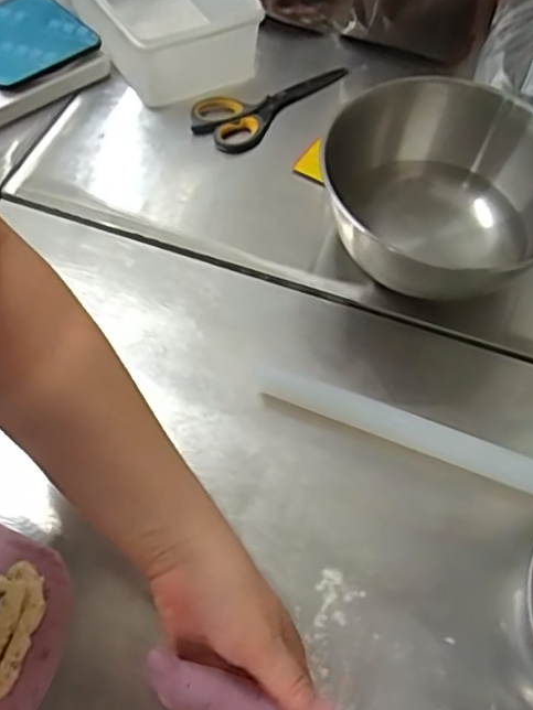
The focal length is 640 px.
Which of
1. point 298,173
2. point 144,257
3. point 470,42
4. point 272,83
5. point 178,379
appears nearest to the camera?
point 178,379

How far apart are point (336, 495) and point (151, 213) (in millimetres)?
328

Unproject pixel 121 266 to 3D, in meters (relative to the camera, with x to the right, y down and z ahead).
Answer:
(-0.133, -0.079, 0.603)

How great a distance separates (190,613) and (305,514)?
0.15 meters

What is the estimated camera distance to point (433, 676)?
41.5 centimetres

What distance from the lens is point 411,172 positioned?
0.64 m

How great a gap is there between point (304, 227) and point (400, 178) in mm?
105

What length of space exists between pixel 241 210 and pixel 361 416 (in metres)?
0.25

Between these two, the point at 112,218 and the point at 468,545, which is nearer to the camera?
the point at 468,545

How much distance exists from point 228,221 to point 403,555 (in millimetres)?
354

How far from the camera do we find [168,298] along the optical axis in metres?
0.58

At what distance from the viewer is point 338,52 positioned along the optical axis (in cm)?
80.3

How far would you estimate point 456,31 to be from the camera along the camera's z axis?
741 millimetres

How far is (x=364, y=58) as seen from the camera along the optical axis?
2.600 ft

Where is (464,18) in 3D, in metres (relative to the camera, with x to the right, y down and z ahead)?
(0.213, -0.359, 0.730)

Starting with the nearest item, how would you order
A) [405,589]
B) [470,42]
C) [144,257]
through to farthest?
[405,589] < [144,257] < [470,42]

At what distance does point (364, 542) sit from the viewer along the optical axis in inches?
18.10

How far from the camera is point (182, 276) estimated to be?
1.975 feet

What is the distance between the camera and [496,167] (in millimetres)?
621

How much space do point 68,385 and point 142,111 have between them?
45.9 centimetres

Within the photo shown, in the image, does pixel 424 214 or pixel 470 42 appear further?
pixel 470 42

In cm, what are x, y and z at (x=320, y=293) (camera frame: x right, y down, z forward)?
(5.0, -5.3, 59.2)

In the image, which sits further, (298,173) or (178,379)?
(298,173)
